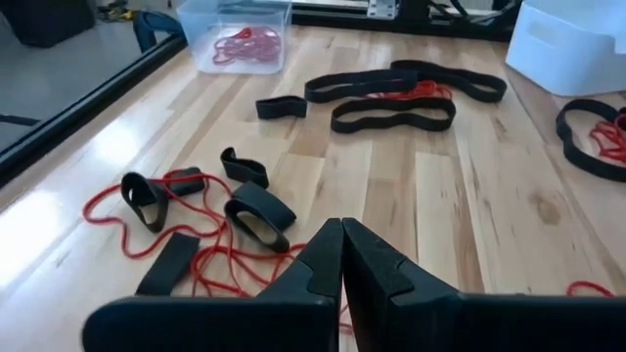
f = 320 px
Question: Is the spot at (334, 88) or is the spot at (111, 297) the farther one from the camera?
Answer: That's the spot at (334, 88).

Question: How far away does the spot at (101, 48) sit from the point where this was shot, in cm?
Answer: It's about 263.3 centimeters away.

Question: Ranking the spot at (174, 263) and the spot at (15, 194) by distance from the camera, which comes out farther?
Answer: The spot at (15, 194) is the more distant one.

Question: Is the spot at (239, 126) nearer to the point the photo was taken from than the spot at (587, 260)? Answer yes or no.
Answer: No

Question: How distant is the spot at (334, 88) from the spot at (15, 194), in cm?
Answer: They're about 33.1 centimeters apart.

